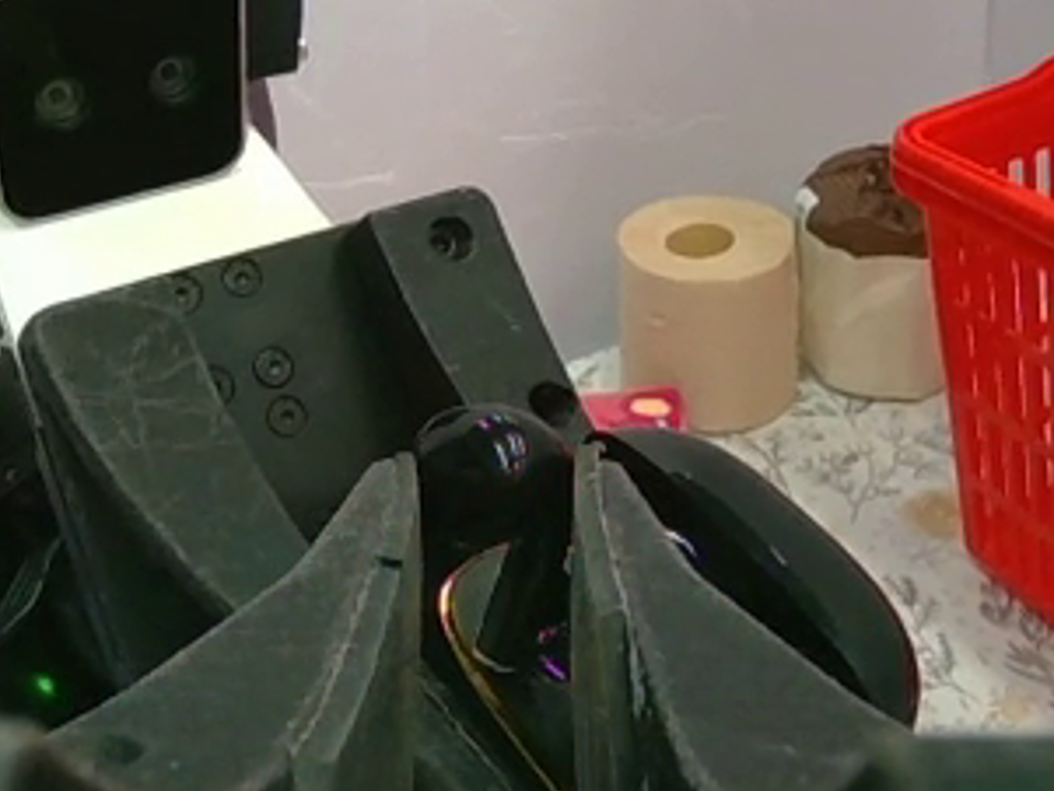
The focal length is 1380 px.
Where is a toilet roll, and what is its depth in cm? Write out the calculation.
Pixel: (709, 264)
Edges: (621, 315), (796, 315)
Apparent size = 796 - 621 = 175 px
Actual size ≈ 10.1 cm
Depth = focal length * actual size / apparent size = 1380 * 10.1 / 175 = 79.6 cm
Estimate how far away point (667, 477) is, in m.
0.159
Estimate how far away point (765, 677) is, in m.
0.087
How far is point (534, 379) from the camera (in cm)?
20.8
